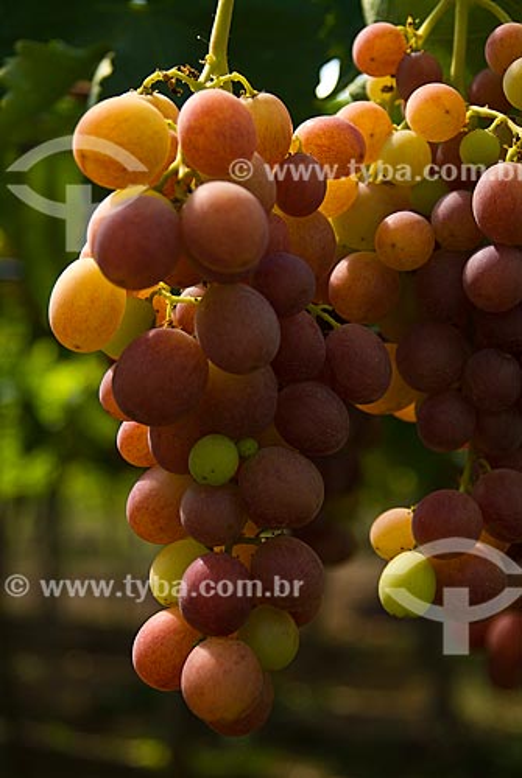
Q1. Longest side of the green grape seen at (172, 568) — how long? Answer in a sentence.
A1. The maximum extent of the green grape seen at (172, 568) is roughly 1.7 centimeters.

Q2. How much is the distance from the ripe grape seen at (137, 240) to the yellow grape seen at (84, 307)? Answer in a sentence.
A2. The distance separating the ripe grape seen at (137, 240) and the yellow grape seen at (84, 307) is roughly 4.2 centimeters.

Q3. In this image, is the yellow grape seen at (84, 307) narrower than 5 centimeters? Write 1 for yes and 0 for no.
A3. 1

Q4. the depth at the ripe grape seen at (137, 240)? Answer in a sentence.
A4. From where the picture was taken, the ripe grape seen at (137, 240) is about 38.8 centimeters away.

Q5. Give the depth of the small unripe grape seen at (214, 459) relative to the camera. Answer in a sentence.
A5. Along the camera's viewing axis, the small unripe grape seen at (214, 459) is 41.7 centimeters out.

